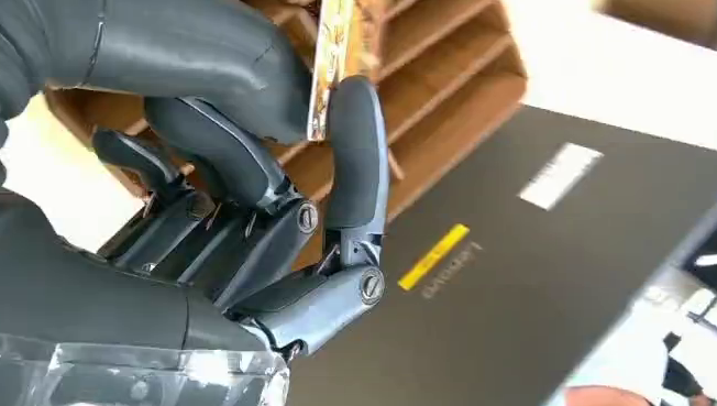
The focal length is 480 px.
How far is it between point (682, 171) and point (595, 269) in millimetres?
100

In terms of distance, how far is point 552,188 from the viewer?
0.38 m

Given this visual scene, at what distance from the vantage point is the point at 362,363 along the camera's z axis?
0.35m

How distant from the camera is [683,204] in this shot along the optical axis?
334 millimetres

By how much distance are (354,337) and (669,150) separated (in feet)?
0.90

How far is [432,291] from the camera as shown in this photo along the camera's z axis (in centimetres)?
36.9

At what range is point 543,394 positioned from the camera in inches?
11.59

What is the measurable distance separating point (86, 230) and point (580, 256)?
32.5cm

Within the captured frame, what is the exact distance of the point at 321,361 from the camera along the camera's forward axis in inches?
14.52

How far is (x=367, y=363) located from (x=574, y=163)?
0.744 feet

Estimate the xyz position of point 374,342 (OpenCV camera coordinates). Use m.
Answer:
(0.011, 0.104, 0.361)

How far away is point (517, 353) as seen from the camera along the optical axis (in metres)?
0.32

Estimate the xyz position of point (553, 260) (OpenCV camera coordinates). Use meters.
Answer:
(0.138, 0.041, 0.346)

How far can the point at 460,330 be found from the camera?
0.34 meters

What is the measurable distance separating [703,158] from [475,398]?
236 mm

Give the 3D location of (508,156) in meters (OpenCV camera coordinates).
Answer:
(0.130, -0.040, 0.420)

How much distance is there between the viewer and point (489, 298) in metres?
0.35

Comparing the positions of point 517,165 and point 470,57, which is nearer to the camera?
point 470,57

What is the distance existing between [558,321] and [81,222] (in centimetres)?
30.5

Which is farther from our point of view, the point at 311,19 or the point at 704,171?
the point at 704,171
